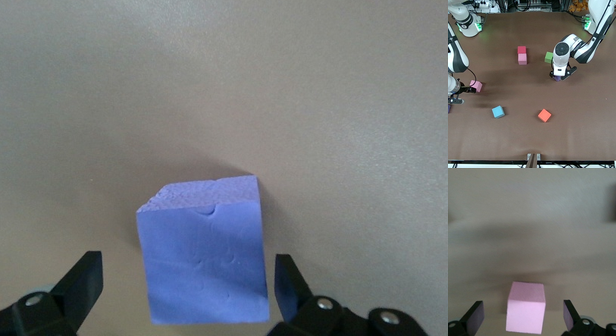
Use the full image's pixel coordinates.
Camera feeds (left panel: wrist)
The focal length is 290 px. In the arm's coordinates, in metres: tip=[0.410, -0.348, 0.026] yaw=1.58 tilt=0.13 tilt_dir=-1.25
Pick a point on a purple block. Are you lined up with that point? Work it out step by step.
Purple block: pixel (204, 256)
Going straight down, the gripper lands at: (189, 268)
Gap right in the picture: about 0.012 m
Gap up in the picture: about 0.020 m
Picture right, in the arm's axes = (cos(yaw), sin(yaw)) = (cos(1.58), sin(1.58)) = (-0.009, 1.000)
Picture up, in the arm's axes = (-sin(yaw), cos(yaw)) = (-1.000, -0.009)
Move = gap right * picture right + gap up * picture up = 0.012 * (-0.009, 1.000) + 0.020 * (-1.000, -0.009) = (-0.020, 0.012) m
Goal = tip + move = (0.410, -0.348) + (-0.020, 0.012) = (0.390, -0.336) m
Distance to move = sqrt((-0.020)^2 + 0.012^2) = 0.023 m
Lined up (within 0.02 m)? 0.023 >= 0.02, so no
